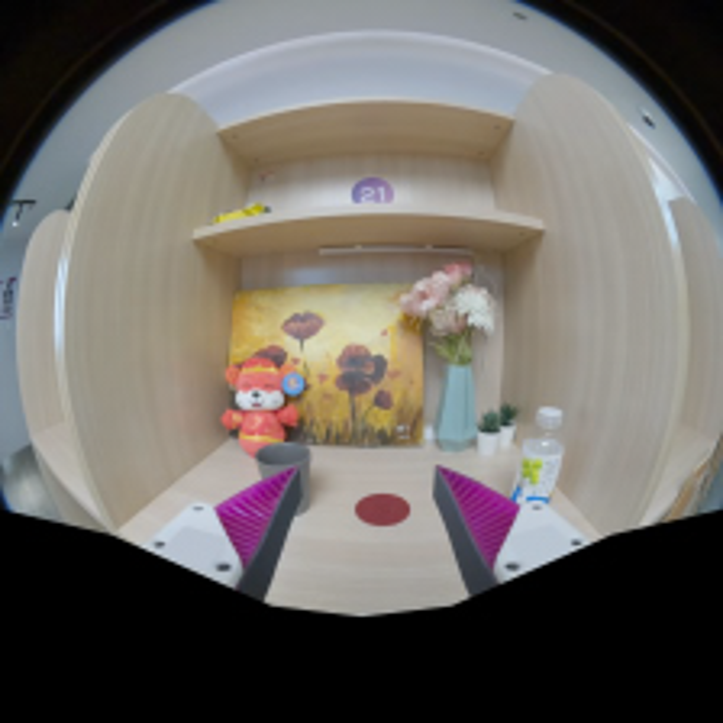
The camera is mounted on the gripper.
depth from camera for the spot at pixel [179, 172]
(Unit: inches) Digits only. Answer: 15.0
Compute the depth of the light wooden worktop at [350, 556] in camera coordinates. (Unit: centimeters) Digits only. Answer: 30.5
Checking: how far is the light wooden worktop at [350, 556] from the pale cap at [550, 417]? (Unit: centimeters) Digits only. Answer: 32.0
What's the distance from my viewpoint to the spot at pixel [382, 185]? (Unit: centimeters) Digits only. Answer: 67.7
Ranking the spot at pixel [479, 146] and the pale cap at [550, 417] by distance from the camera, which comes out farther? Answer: spot at pixel [479, 146]
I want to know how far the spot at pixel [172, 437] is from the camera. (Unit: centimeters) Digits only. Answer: 45.4
